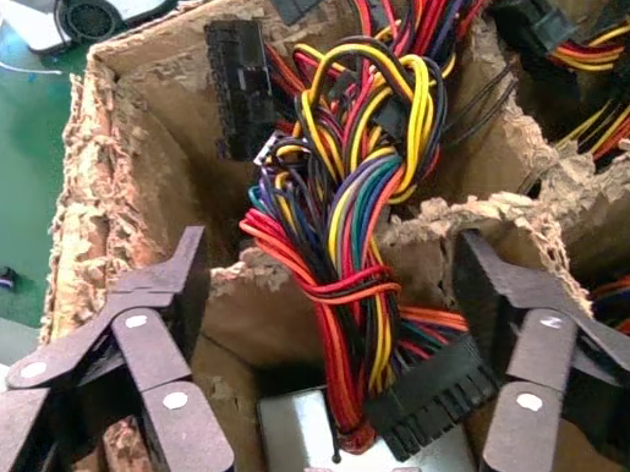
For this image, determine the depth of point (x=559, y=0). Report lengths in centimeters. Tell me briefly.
Relative to the camera, point (x=559, y=0) sits at a depth of 20.7 cm.

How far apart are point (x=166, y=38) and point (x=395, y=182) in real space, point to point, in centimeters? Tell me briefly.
The Euclidean distance from point (x=166, y=38) to point (x=395, y=182) measures 10.9 cm.

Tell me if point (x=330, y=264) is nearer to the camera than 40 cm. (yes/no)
Yes.

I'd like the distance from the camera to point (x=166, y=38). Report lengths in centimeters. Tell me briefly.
In this image, the depth of point (x=166, y=38) is roughly 19.9 cm.

